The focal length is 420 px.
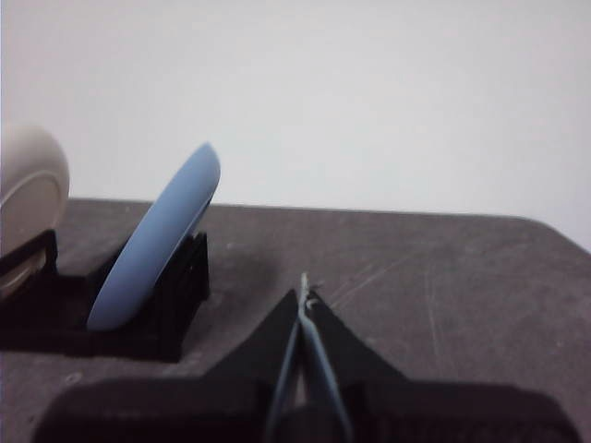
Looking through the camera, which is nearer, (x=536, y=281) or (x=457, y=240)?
(x=536, y=281)

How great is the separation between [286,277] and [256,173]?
11.40 inches

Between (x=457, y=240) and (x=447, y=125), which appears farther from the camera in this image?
(x=447, y=125)

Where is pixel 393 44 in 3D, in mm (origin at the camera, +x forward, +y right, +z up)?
(682, 148, 287)

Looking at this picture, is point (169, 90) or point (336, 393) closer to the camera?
point (336, 393)

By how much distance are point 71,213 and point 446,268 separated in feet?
1.991

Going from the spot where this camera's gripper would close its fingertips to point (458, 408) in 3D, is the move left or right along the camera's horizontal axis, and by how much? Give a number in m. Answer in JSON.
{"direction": "right", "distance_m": 0.021}

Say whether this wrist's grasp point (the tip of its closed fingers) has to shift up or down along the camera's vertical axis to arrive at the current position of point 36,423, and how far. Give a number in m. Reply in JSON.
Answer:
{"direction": "down", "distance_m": 0.121}

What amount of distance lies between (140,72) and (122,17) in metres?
0.085

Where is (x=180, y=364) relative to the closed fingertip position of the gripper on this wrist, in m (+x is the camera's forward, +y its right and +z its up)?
(0.233, -0.107, -0.101)

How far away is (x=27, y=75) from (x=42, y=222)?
0.429 m

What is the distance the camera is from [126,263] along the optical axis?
296 mm

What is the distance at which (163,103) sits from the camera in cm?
72.0

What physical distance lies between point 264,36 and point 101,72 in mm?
282

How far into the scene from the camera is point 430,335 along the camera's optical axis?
422 millimetres

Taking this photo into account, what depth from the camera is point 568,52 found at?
680mm

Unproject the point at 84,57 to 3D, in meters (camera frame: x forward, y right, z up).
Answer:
(0.696, -0.363, 0.271)

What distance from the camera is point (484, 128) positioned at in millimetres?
725

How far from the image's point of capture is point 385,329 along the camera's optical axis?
42.8 centimetres

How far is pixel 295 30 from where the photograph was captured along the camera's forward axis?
2.224ft

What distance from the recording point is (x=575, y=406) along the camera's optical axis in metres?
0.338

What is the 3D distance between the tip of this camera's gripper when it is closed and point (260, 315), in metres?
0.323

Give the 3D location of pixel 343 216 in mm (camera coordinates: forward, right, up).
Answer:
(752, 74, 7)

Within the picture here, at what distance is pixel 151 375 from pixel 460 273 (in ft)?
1.299

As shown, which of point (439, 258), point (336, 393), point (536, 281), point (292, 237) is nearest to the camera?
point (336, 393)

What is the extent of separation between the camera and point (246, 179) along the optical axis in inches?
30.04

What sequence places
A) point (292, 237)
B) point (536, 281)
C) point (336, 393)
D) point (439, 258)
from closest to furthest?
point (336, 393), point (536, 281), point (439, 258), point (292, 237)
